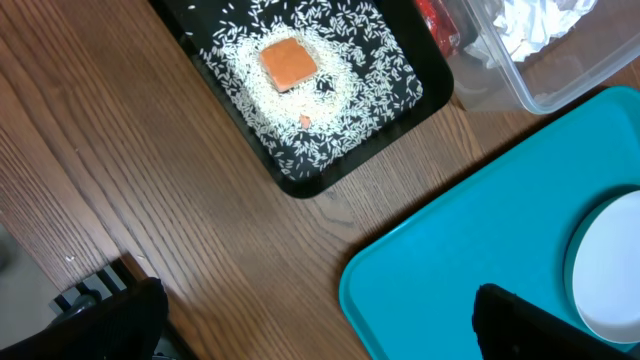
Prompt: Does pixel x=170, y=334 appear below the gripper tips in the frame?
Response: Yes.

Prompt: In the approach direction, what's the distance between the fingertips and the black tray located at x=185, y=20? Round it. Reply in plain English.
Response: The black tray located at x=185, y=20 lies ahead of the gripper tips, along the gripper axis, by 10 inches.

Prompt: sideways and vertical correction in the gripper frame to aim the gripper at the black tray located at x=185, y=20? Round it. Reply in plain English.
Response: The in-plane displacement from the gripper axis to the black tray located at x=185, y=20 amounts to 5 inches left and 3 inches up.

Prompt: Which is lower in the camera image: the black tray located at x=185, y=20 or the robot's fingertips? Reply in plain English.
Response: In the camera image, the robot's fingertips appear lower than the black tray located at x=185, y=20.

